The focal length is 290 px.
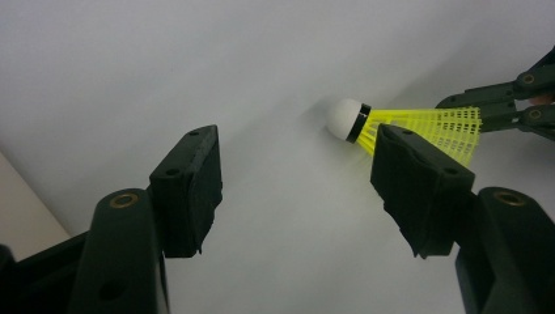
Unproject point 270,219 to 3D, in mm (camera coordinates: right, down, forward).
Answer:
(-5, 42, 193)

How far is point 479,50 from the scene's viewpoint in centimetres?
24.0

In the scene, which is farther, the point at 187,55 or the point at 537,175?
the point at 537,175

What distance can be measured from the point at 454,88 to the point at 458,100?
0.209 feet

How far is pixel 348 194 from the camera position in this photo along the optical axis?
205mm

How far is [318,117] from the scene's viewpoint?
208 millimetres

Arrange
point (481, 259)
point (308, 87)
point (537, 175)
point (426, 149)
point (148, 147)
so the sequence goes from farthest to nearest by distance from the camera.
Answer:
point (537, 175), point (308, 87), point (148, 147), point (426, 149), point (481, 259)

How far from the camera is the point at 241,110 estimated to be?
0.652 feet

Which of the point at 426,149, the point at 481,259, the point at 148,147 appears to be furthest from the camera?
the point at 148,147

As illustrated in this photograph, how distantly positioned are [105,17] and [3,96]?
0.079m

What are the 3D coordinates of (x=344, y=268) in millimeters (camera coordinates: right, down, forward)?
(47, 78, 198)

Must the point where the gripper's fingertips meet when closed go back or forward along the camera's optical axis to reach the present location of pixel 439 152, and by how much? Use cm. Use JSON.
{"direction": "back", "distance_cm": 2.6}

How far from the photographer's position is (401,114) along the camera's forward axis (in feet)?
0.593

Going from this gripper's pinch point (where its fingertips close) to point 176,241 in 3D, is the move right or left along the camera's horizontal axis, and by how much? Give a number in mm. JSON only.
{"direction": "left", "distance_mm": 38}

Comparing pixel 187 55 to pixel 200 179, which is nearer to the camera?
pixel 200 179

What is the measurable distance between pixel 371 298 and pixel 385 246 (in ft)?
0.123

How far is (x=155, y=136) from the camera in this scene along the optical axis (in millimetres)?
187

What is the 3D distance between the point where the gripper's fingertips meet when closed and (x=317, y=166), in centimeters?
9.4

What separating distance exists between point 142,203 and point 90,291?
0.026 m

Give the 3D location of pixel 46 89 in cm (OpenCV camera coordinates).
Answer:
(-14.7, -4.3, 17.9)

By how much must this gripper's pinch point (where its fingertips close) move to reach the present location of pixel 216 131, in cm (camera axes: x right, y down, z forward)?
(-3.3, -1.2, -0.5)

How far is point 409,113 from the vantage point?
7.08 inches

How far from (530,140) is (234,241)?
25.6cm

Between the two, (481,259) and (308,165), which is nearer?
(481,259)

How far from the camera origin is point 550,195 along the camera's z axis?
23.4 cm

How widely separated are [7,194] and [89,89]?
0.076m

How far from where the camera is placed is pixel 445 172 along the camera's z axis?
0.076m
